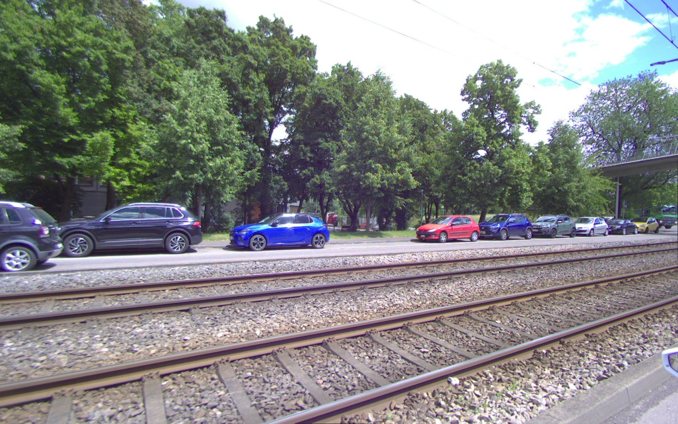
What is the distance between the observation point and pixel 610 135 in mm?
40949

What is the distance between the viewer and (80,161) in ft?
55.1

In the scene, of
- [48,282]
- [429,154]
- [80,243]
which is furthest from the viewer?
[429,154]

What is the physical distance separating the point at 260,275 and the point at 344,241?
32.2 ft

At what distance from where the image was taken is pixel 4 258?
7427mm

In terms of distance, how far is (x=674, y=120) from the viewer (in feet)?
124

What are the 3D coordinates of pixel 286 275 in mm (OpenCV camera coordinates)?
(-1251, 1316, 7876)

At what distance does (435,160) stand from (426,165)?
118 centimetres

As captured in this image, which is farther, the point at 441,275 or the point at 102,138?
the point at 102,138

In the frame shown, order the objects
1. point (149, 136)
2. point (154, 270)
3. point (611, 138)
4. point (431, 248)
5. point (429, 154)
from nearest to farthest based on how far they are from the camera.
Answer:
point (154, 270) → point (431, 248) → point (149, 136) → point (429, 154) → point (611, 138)

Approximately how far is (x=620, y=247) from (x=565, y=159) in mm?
17917

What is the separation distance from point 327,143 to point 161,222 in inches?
635

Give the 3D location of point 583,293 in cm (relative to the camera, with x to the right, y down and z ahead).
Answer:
(503, 157, 725)

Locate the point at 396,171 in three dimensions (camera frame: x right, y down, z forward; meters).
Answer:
(2.97, -2.28, 19.05)

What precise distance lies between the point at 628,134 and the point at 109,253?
50763mm

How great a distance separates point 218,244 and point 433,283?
9.58 metres

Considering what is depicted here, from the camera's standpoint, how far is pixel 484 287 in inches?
291

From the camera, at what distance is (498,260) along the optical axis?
1160cm

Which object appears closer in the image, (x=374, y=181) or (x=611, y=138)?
(x=374, y=181)

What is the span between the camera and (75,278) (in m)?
6.65

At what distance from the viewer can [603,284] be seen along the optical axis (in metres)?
8.19

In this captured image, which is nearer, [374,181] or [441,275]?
[441,275]

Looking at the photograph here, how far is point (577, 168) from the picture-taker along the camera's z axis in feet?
104
